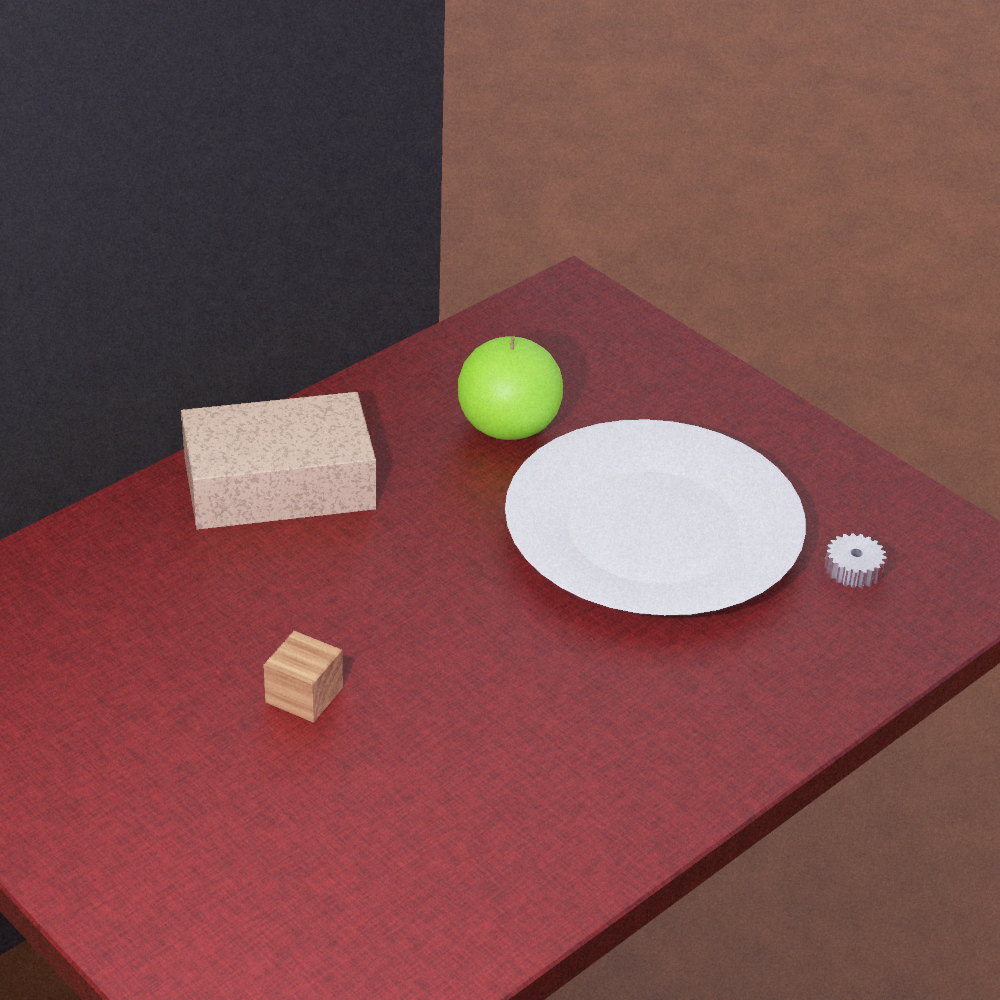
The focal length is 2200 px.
Can the hand, opened 0.02 metres, get around the gear? Return a boolean. false
If I drew a straight line from the box seen at <278, 460> to the block seen at <303, 676>, how long would it be in m? A rough figure will do. 0.2 metres
Depth reading at the block seen at <303, 676> in m? A rough figure will do. 1.4 metres
